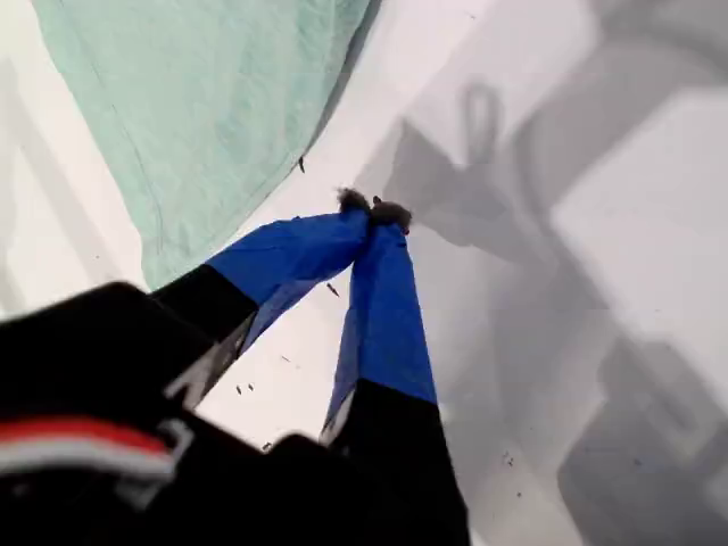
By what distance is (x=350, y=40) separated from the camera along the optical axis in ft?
0.540

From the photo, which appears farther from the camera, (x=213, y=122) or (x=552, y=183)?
(x=213, y=122)

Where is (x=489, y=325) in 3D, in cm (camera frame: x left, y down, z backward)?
(-3.6, 1.5, -15.7)

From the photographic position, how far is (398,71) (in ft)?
0.514

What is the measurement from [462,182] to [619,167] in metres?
0.040

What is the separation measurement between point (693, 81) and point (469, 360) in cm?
9.0

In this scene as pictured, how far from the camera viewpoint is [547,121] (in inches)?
5.21

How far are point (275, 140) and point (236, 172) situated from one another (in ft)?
0.094

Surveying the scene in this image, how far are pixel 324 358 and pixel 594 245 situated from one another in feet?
0.381

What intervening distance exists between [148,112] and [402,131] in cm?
15.0

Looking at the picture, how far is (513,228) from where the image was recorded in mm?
145

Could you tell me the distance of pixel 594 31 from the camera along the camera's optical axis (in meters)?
0.121

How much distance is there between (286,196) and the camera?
0.202 metres

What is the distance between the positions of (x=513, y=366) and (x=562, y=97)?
7.2 cm

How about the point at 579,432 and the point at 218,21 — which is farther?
the point at 218,21

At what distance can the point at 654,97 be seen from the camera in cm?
11.7

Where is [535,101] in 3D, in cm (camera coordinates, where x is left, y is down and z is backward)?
(-4.1, -4.1, -13.3)

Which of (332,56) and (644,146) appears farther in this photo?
(332,56)

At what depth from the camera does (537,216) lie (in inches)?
5.51

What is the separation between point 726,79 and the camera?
0.108m

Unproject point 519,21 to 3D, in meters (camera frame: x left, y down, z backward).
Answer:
(-0.037, -0.059, -0.131)
